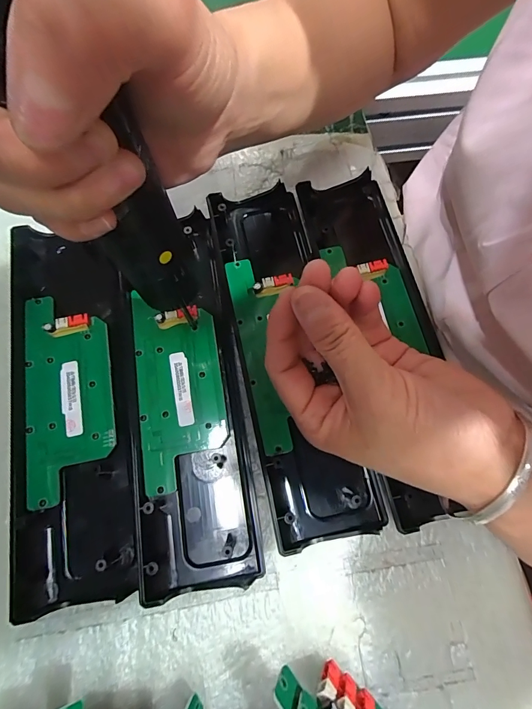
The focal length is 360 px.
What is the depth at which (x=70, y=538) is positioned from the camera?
214mm

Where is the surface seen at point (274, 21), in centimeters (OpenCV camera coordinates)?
(0.4, -15.2, 16.3)

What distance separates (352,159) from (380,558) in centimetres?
30.5

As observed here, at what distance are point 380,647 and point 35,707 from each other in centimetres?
19.3

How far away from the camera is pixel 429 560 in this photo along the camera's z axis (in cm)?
21.8

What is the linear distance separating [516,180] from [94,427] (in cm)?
25.0

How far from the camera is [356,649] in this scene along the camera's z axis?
8.10 inches

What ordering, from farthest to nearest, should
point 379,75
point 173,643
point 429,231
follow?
point 429,231 > point 379,75 > point 173,643

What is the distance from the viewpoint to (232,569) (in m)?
0.210

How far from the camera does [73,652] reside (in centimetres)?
20.2

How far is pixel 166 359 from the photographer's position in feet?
0.794

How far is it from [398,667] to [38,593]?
20.8 cm

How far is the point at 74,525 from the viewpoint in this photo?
0.707 ft

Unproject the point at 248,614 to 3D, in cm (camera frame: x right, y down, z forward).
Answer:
(-1.0, 15.2, 20.9)

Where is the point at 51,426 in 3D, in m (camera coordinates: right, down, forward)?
(-0.136, 0.045, 0.227)

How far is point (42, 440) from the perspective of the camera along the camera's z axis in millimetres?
224

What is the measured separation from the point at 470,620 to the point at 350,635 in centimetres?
7.0

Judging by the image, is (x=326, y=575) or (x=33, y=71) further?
(x=326, y=575)

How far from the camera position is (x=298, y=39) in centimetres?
17.2

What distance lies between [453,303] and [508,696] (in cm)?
22.4

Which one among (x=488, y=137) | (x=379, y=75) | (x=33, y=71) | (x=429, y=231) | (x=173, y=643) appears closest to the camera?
(x=33, y=71)

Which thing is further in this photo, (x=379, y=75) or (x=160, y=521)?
(x=379, y=75)

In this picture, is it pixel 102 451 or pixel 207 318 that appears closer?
pixel 102 451
